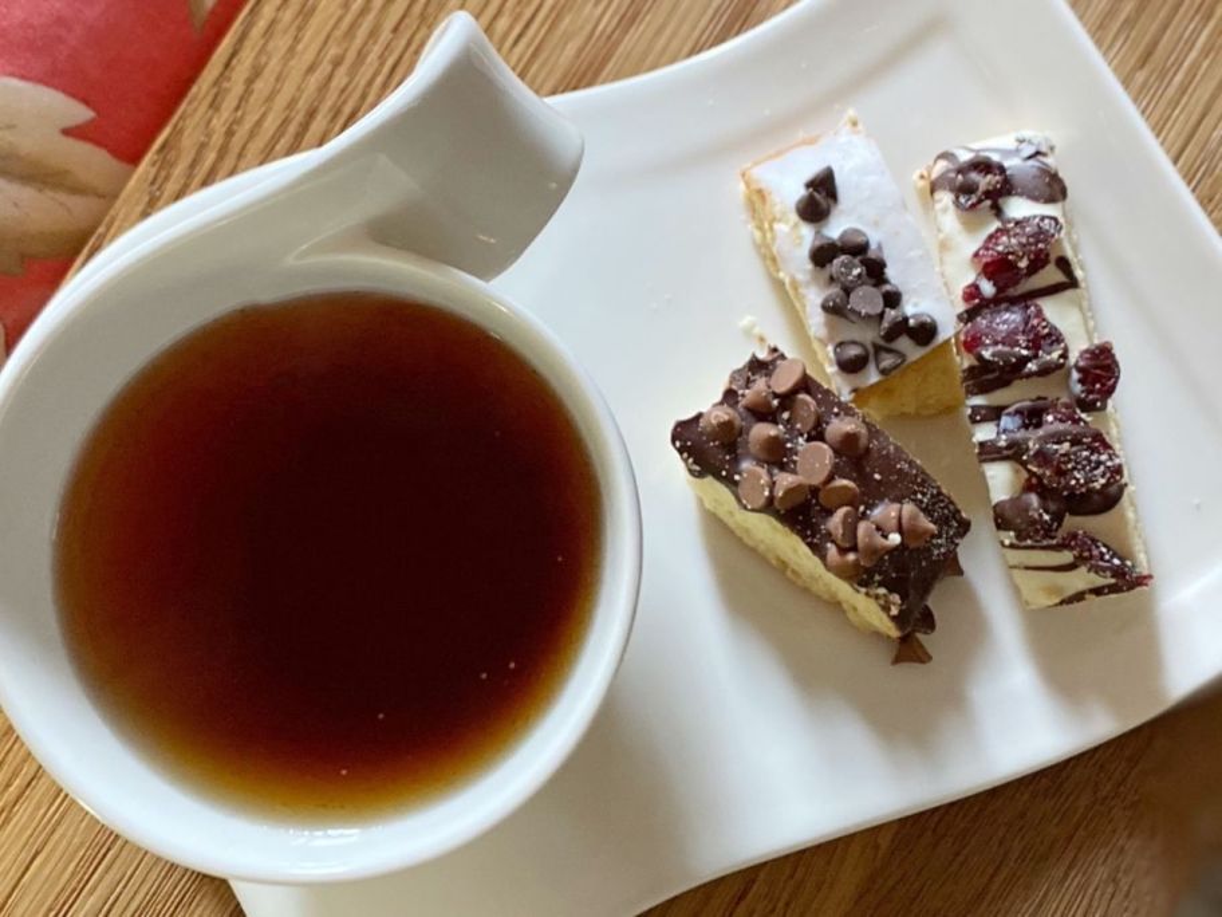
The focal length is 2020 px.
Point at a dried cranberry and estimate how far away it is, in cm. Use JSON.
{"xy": [1012, 345], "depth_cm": 35.9}
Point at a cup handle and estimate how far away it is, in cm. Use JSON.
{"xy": [450, 160], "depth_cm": 29.2}
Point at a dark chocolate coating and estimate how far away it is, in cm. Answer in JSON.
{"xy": [863, 472], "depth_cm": 34.5}
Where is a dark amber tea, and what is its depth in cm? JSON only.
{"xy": [330, 555], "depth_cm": 32.6}
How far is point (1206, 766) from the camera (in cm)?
35.2
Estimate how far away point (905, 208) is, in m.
0.363
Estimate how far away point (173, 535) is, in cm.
32.4
